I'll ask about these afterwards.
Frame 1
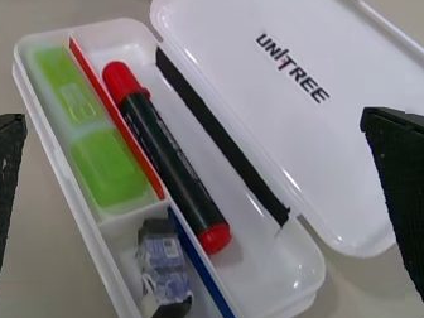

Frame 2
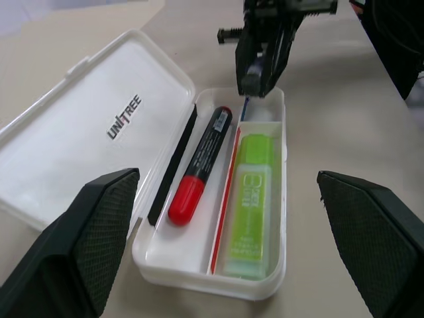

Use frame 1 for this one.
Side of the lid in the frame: right.
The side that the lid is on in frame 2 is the left.
